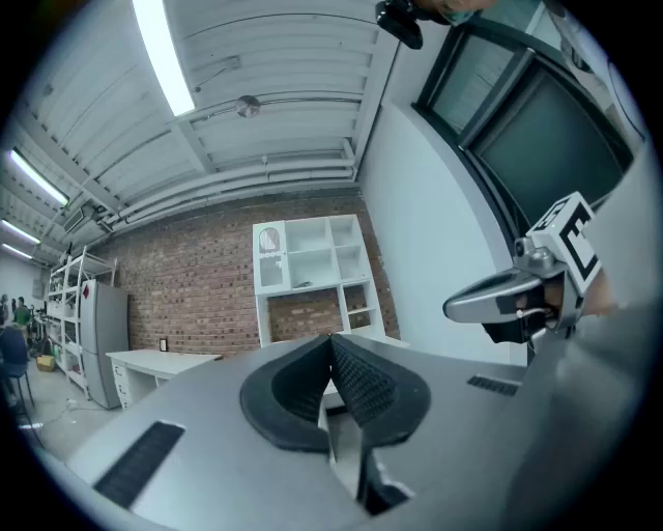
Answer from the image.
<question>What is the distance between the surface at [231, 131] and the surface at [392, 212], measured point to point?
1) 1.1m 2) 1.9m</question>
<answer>2)</answer>
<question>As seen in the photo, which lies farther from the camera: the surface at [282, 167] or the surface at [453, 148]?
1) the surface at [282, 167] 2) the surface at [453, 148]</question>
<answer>1)</answer>
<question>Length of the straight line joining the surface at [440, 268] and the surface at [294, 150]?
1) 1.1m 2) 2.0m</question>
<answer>2)</answer>
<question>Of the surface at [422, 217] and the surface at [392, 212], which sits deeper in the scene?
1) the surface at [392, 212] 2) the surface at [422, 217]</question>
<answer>1)</answer>
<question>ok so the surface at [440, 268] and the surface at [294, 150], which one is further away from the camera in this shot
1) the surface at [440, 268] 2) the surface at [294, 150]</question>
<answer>2)</answer>
